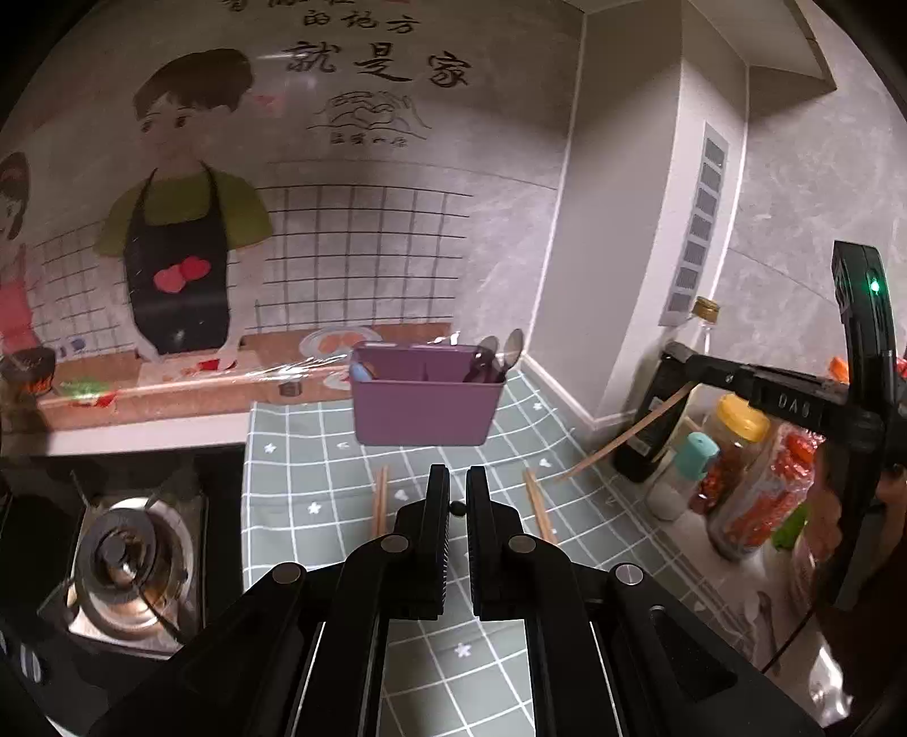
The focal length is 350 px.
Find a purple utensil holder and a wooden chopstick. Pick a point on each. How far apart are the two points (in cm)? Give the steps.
Purple utensil holder: pixel (417, 400), depth: about 41.1 cm
Wooden chopstick: pixel (537, 500), depth: about 39.7 cm
Gap in the image plane: about 18.7 cm
Depth gap = 41.1 - 39.7 = 1.4 cm
Distance = sqrt(gap in the image plane^2 + depth gap^2) = sqrt(18.7^2 + 1.4^2) = 18.8 cm
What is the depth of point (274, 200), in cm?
33.5
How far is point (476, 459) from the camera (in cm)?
45.1
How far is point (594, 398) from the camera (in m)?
0.46
